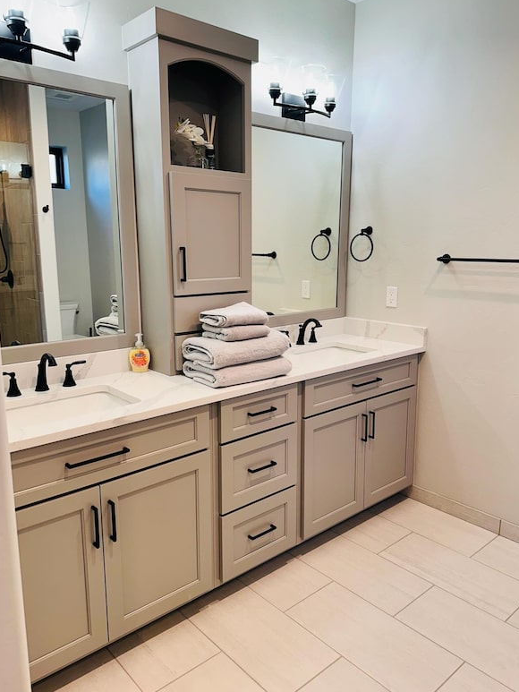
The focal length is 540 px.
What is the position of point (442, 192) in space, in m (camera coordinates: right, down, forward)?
(0.93, -0.78, 2.75)

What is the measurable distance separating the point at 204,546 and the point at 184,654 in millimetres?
362

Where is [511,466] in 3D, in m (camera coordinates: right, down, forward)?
(1.22, 0.58, 2.63)

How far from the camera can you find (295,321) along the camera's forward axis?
2.98 m

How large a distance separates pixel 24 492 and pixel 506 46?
2.66 metres

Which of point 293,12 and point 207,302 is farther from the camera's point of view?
point 293,12

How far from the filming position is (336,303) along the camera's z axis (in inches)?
127

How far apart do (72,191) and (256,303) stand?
1005mm

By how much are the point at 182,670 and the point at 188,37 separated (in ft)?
7.61

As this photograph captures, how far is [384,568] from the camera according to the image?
7.97 feet

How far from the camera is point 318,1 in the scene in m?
2.85

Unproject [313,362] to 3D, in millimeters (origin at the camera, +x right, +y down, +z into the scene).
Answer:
(258, 77, 2596)

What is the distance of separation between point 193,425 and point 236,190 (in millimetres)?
1057

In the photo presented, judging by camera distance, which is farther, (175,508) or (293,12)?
(293,12)

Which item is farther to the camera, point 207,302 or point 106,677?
point 207,302

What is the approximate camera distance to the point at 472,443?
278 centimetres

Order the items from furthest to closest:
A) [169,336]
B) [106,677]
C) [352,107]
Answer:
[352,107], [169,336], [106,677]

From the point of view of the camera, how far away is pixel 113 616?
1.84 m

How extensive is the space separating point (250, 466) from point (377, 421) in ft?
2.77

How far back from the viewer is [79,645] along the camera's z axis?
5.80ft

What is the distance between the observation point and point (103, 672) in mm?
1842

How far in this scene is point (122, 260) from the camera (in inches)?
90.4

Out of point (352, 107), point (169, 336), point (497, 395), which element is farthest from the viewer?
point (352, 107)
